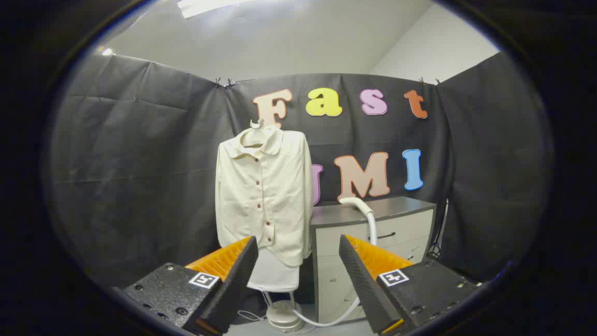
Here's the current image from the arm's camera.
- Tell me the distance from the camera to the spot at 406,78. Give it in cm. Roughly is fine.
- 108 cm.
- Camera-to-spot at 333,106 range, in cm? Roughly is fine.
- 102 cm.
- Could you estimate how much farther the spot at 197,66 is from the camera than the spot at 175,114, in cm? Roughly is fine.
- 29 cm.
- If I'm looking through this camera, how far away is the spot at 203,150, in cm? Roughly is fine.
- 83 cm.
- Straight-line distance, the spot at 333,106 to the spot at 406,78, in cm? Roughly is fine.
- 87 cm.
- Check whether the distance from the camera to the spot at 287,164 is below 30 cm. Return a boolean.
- False
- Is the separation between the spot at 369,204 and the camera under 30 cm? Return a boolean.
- False
